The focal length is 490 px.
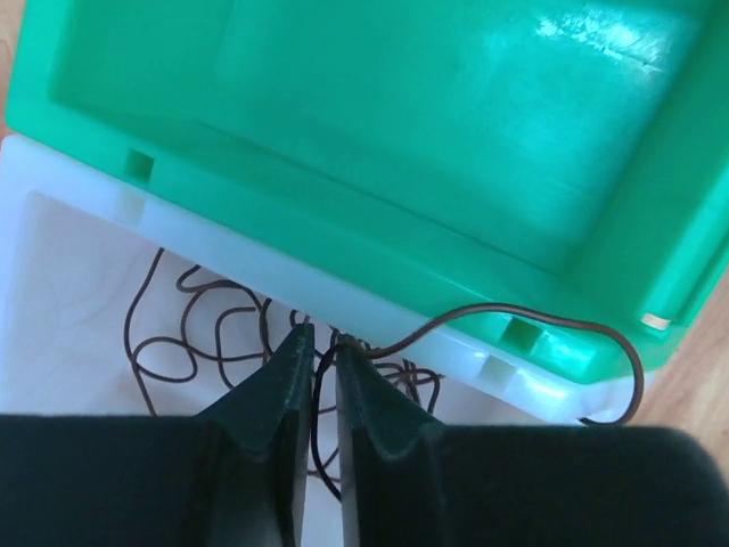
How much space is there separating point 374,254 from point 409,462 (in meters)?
0.064

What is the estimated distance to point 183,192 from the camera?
104mm

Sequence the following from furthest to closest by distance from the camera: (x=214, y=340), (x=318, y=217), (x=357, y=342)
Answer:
1. (x=214, y=340)
2. (x=357, y=342)
3. (x=318, y=217)

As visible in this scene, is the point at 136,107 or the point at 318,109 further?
the point at 318,109

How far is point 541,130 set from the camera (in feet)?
0.546

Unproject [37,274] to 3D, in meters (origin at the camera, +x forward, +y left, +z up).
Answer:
(0.119, 0.084, 0.000)

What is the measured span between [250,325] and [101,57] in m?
0.110

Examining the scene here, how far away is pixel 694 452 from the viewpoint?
0.035 m

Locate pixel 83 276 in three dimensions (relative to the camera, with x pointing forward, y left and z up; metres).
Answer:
(0.137, 0.082, -0.001)

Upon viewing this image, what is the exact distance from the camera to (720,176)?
0.411 feet

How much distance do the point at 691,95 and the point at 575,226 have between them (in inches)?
1.90

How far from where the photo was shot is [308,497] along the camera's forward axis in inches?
7.79

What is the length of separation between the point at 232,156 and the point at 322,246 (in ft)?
0.162

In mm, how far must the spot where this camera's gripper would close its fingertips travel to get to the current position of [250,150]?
66

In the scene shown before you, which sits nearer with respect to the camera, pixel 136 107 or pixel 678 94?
pixel 136 107

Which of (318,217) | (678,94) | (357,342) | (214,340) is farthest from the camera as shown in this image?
(214,340)

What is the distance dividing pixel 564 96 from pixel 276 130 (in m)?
0.097

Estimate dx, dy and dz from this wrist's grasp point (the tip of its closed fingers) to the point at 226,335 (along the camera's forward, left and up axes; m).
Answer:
(0.046, 0.044, -0.005)

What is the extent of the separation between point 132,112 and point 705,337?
7.83 inches

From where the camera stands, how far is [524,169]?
169 mm

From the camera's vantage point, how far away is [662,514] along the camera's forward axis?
32 mm

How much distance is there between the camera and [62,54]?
0.328 feet

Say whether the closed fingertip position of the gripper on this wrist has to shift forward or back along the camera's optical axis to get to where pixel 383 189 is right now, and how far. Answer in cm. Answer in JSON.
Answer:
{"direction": "forward", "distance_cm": 2.7}

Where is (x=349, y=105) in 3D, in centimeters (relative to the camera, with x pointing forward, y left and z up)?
(17.0, 0.6, 5.8)

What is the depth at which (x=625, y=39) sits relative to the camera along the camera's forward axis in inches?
6.22

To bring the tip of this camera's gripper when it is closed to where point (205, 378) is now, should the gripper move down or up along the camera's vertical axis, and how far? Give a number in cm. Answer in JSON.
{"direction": "down", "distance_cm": 2.4}

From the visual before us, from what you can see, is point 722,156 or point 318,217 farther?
point 722,156
